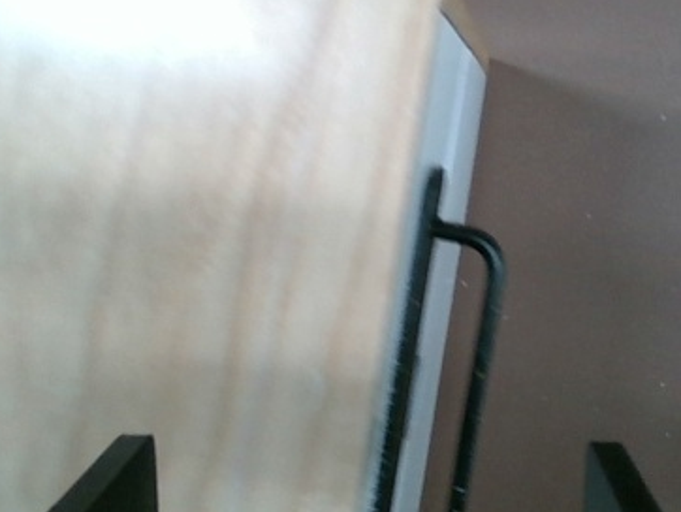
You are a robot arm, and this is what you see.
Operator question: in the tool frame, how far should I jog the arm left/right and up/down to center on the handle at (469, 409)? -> Right: 3.1 cm, down: 3.0 cm
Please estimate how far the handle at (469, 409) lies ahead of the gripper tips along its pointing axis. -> Around 12.6 cm
